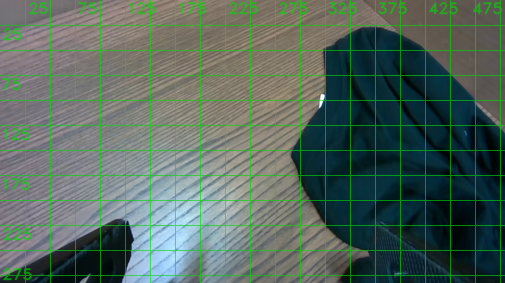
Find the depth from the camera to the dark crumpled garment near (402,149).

That's 27.7 centimetres.

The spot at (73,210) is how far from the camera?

I'd say 23.5 centimetres.

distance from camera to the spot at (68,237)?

Approximately 22.6 centimetres.

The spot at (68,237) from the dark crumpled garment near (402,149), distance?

Roughly 34.1 centimetres.

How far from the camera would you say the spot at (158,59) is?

31.7 centimetres, roughly.

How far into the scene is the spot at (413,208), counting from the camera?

It's 25.6 centimetres away.

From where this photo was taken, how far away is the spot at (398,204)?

About 25.3 centimetres from the camera.

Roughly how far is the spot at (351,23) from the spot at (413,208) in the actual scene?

Straight line: 28.1 centimetres.

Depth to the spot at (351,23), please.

Close to 38.9 centimetres.

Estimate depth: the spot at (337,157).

Somewhere near 27.6 centimetres.

